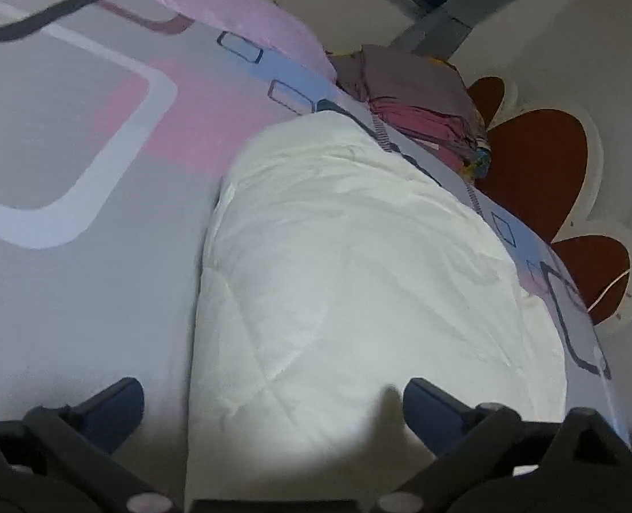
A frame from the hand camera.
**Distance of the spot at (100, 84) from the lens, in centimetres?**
Roughly 30.5 cm.

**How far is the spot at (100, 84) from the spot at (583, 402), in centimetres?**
Roughly 76.2 cm.

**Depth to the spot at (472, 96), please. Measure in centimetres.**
Roughly 185.6 cm.

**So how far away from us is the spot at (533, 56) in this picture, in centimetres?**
Roughly 167.6 cm.

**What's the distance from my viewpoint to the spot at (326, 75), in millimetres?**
Roughly 839 mm.

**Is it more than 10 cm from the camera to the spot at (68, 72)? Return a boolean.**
True

